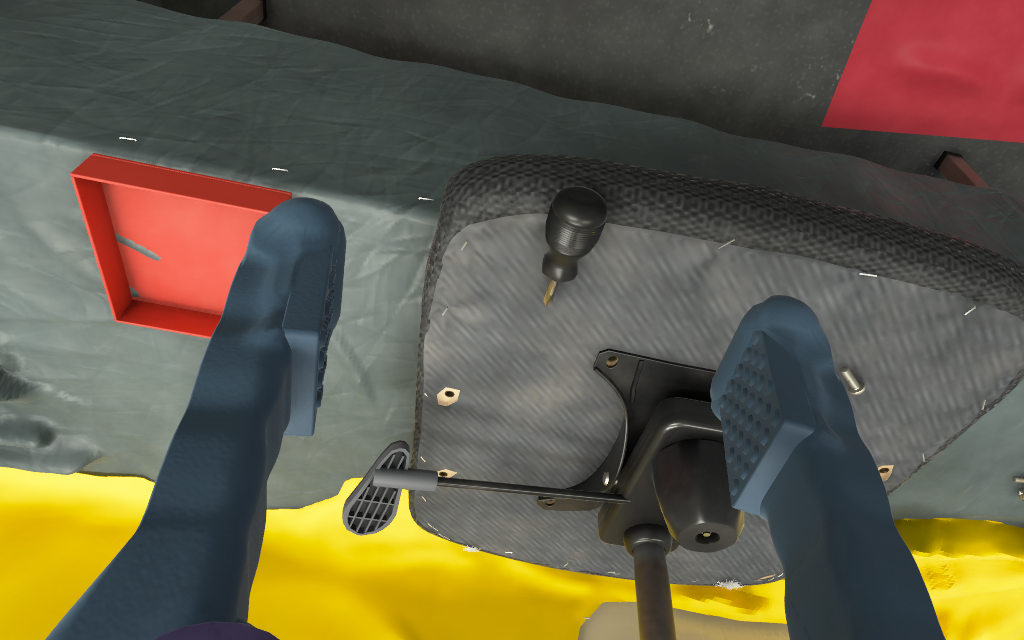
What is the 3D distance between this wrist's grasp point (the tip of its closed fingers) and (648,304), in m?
0.32

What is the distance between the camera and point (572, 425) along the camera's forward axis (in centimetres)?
53.6

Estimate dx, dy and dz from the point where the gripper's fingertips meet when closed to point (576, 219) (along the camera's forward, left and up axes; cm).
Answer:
(22.4, -3.0, 5.4)

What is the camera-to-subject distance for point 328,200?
47.1 centimetres

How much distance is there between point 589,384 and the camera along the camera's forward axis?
0.50 m

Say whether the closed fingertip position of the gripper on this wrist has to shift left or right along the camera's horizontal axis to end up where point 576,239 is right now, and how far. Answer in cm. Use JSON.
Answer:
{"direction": "right", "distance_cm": 3.1}

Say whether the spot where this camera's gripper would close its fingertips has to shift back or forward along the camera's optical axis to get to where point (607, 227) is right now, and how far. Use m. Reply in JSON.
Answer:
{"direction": "forward", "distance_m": 0.267}

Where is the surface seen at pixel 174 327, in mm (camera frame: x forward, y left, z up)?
(531, 280, -6)

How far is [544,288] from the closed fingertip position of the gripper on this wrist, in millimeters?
304

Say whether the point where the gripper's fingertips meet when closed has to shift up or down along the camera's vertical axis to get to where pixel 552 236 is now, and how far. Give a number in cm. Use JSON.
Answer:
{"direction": "up", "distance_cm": 4.7}

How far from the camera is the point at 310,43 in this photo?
0.64 metres

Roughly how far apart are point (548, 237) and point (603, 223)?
0.03m

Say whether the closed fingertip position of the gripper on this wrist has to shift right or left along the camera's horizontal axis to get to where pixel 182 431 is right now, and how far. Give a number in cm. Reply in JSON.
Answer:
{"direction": "left", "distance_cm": 4.5}

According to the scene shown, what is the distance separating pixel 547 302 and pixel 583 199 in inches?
3.52

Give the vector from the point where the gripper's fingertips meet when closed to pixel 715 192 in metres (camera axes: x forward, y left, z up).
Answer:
(0.270, -0.123, 0.078)

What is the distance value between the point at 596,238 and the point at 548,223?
0.097ft

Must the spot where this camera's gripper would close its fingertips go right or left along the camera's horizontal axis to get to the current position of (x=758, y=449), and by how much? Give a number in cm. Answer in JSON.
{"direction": "right", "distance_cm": 3.6}

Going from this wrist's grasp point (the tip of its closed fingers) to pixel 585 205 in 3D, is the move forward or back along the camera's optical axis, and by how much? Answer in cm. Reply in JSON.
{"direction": "forward", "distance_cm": 22.8}

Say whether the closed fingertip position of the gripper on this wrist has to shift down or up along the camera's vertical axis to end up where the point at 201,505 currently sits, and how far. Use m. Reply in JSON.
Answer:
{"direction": "down", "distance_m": 0.022}

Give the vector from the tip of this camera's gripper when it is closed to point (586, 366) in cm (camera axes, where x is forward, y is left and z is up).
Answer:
(35.2, -5.1, -3.8)
